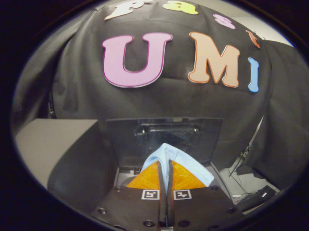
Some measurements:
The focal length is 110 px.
distance camera to the lid at pixel (164,137): 29.2 cm
pixel (176,142) camera range: 30.1 cm
pixel (107,116) z distance from camera: 49.7 cm
